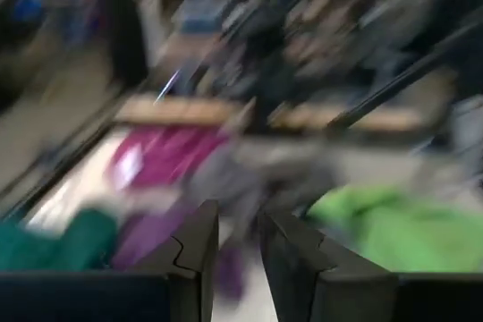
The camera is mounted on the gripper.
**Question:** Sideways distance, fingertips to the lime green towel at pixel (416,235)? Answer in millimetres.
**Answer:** 245 mm to the right

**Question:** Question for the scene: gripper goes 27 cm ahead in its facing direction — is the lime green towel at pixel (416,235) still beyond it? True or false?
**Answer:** false

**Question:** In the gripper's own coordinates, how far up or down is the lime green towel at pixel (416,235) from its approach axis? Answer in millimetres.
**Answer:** 156 mm down

